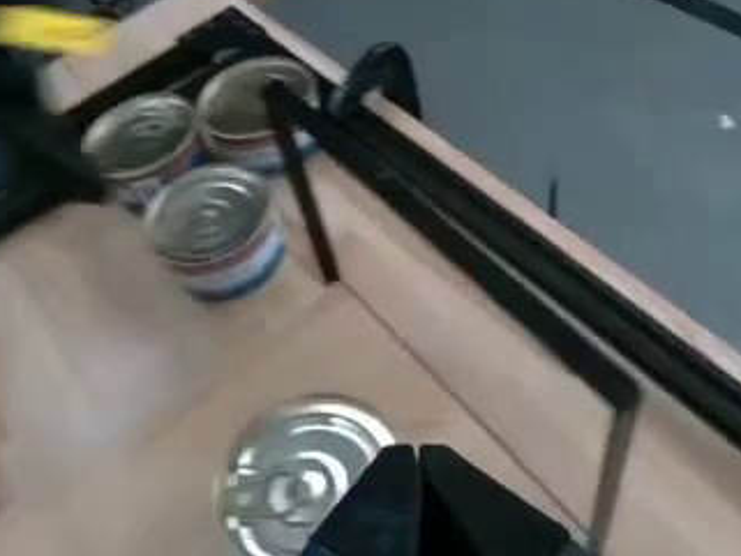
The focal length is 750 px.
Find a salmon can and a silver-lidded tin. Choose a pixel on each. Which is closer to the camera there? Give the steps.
Salmon can: at (213, 222), depth ≈ 47.7 cm
Silver-lidded tin: at (141, 146), depth ≈ 52.8 cm
Compare the depths: 47.7 < 52.8
Closer to the camera: salmon can
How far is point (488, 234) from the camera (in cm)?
46.3
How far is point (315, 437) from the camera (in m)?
0.32
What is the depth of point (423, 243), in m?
0.48
